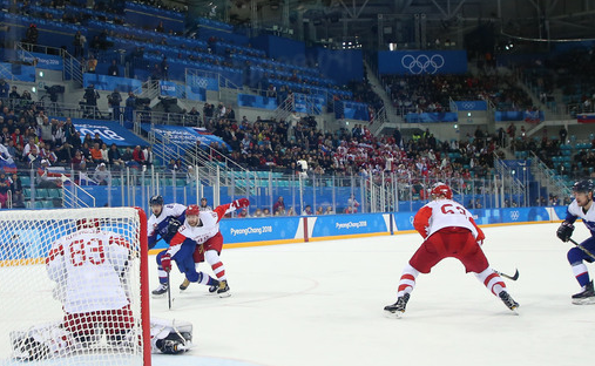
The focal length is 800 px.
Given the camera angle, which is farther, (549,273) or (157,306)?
(549,273)

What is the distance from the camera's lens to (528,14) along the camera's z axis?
45.8m

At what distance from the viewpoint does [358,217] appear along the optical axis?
2435 centimetres

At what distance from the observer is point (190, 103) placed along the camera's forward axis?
104 ft

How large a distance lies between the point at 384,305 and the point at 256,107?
26.4 m

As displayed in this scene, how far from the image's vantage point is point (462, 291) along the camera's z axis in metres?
10.2

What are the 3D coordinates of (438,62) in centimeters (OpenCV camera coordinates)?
(797, -680, 4481)

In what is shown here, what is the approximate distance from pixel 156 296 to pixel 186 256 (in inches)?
23.9

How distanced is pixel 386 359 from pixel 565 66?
41.4 m

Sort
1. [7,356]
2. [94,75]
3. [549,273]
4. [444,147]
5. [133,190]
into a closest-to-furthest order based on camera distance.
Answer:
[7,356]
[549,273]
[133,190]
[94,75]
[444,147]

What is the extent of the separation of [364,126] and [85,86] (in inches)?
603

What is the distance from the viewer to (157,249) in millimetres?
19008

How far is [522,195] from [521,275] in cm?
2240

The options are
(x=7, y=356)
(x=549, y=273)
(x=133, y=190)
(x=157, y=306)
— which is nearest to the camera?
(x=7, y=356)

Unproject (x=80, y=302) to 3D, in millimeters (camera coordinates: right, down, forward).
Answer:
(-1468, 805, 5622)

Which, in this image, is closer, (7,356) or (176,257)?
(7,356)

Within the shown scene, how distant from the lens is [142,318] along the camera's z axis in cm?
484

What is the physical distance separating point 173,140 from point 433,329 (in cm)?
2097

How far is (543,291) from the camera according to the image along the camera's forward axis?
32.1ft

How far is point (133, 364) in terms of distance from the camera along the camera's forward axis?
4965 mm

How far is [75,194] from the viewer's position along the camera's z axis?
17356 mm

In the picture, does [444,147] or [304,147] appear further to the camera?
[444,147]

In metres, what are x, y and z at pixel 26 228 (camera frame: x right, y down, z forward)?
(-1.75, 0.29, 5.36)
